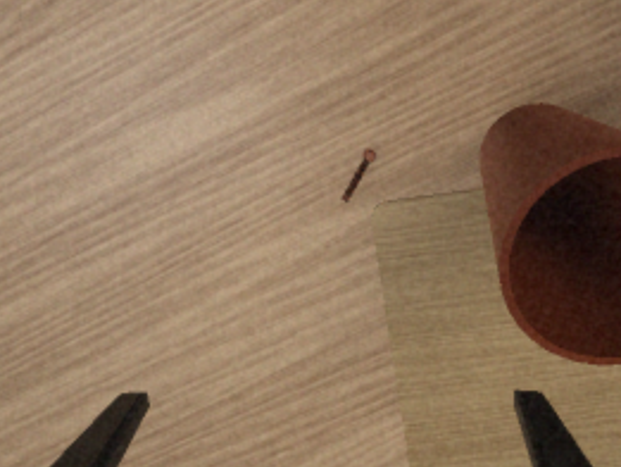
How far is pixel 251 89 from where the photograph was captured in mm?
261

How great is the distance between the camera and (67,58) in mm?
264

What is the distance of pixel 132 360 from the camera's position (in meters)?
0.335

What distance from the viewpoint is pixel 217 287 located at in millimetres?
309

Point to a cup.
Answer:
(605,237)

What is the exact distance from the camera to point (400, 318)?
0.305 meters

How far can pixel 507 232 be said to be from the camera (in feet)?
0.553

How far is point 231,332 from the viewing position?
0.321 m

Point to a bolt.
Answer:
[360, 172]

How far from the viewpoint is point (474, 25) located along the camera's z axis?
0.236 meters
